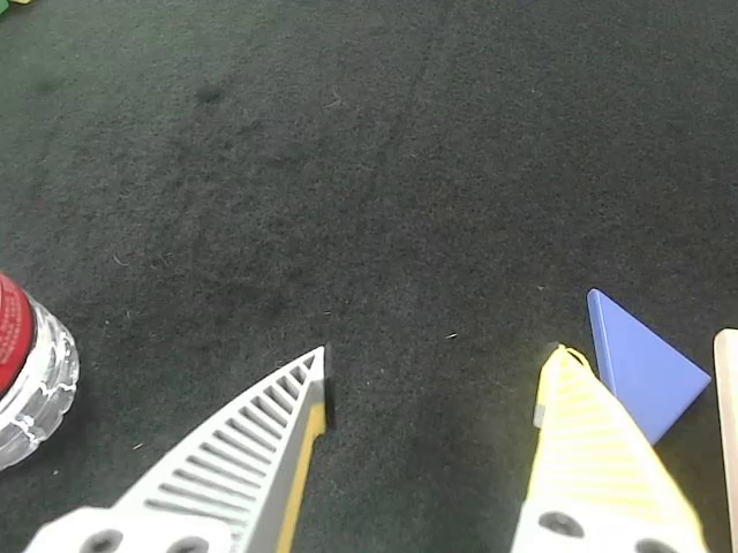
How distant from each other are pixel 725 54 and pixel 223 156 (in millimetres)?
270

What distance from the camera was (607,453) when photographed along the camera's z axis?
0.094 metres

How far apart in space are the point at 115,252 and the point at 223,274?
4.8cm

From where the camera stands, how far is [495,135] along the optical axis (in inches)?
9.81

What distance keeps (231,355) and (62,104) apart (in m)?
0.178

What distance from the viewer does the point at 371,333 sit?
193 mm

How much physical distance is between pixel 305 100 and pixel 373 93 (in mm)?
35

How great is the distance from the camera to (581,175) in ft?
0.766

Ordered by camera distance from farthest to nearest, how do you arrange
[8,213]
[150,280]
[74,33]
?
1. [74,33]
2. [8,213]
3. [150,280]

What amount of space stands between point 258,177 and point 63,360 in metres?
0.110

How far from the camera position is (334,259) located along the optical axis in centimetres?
21.2

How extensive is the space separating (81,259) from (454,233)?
0.507ft

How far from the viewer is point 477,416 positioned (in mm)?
176

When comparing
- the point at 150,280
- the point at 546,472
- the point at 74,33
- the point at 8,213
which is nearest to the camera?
the point at 546,472

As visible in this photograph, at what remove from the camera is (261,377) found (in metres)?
0.185

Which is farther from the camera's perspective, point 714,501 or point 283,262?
point 283,262

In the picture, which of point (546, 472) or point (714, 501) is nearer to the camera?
point (546, 472)

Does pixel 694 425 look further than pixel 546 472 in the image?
Yes

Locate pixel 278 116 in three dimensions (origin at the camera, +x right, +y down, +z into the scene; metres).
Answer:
(-0.045, -0.080, 0.261)

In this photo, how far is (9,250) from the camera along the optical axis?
8.59 inches

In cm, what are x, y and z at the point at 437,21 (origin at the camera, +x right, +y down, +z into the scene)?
(4.0, -14.8, 30.2)

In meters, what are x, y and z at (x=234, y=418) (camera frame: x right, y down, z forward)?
(-0.027, 0.028, 0.104)

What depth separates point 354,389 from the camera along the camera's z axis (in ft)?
0.596
